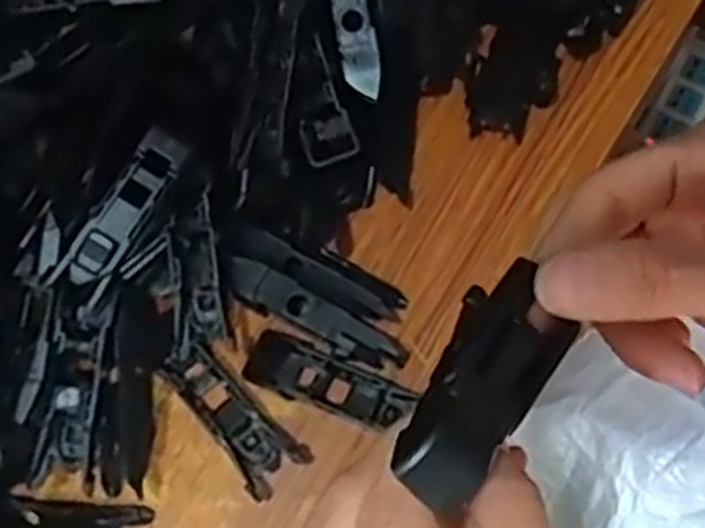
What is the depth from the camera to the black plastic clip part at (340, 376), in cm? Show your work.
Opposite edges: (250, 349), (405, 416)
Real size across the view ≈ 5.7 cm
Size in the image = √((405 - 250)² + (416 - 349)²) = 169 px
Focal length ≈ 940 px
Depth = focal length × real size / size in the image = 940 × 5.7 / 169 = 31.7 cm
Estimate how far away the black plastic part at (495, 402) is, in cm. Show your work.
Opposite edges: (537, 264), (398, 480)
Real size across the view ≈ 6.1 cm
Size in the image = √((537 - 398)² + (480 - 264)²) = 257 px
Depth = focal length × real size / size in the image = 940 × 6.1 / 257 = 22.3 cm
